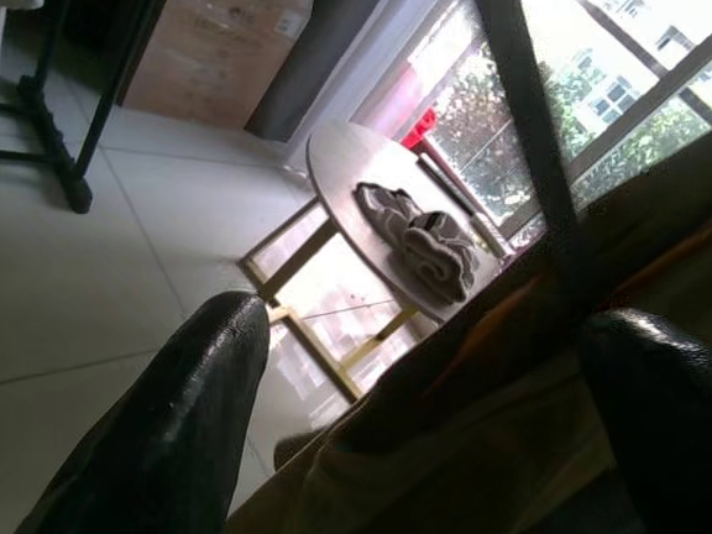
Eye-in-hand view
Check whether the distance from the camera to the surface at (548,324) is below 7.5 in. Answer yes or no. yes
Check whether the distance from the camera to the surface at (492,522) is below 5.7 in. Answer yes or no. yes
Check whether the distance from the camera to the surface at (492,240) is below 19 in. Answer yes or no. no
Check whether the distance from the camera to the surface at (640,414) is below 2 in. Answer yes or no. no
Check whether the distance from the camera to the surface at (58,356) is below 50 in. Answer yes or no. yes
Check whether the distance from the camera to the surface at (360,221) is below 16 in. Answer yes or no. no
